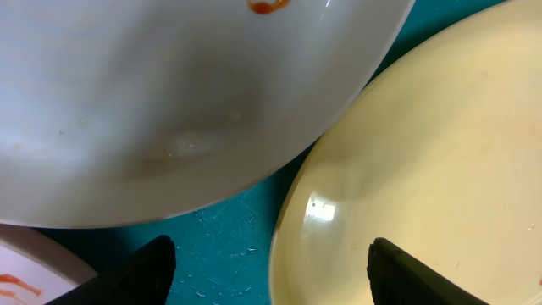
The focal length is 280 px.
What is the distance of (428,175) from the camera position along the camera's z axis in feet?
0.380

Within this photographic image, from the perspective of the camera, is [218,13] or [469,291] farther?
[469,291]

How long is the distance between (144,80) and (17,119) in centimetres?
4.3

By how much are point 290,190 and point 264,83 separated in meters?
0.044

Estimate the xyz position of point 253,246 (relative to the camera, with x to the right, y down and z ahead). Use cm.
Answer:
(-0.8, 4.1, 12.1)

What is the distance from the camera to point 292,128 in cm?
9.0

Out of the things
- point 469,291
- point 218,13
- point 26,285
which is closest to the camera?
point 218,13

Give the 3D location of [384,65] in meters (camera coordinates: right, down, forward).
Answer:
(0.041, -0.032, 0.099)

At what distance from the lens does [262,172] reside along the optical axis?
0.089 m

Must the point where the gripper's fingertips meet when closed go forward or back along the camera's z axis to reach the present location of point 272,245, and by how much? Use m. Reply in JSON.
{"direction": "forward", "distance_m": 0.021}

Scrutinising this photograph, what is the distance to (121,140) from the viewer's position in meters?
0.096

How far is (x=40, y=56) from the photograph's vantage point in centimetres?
8.5

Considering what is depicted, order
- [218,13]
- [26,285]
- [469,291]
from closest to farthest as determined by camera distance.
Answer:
[218,13] → [26,285] → [469,291]

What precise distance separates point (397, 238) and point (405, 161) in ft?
0.126

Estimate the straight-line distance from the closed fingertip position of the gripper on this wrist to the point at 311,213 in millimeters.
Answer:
27

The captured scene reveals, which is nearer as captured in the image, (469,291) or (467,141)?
(467,141)

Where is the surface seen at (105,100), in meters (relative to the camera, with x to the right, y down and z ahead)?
(-0.056, -0.018, 0.092)

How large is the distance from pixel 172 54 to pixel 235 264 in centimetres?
9.1

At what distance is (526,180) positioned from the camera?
12.1cm

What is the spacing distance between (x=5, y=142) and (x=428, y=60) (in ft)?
0.482

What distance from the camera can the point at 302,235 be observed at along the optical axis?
11.8 centimetres

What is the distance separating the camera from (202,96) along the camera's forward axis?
9.4 centimetres

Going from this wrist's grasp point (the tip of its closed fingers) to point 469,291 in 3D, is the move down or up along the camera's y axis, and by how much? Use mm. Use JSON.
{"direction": "down", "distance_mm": 39}

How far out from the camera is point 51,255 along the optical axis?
0.322ft

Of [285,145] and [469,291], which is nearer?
[285,145]

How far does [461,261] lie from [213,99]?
5.51 inches

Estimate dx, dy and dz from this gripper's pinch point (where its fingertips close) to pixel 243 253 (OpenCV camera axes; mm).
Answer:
(-12, 11, 27)
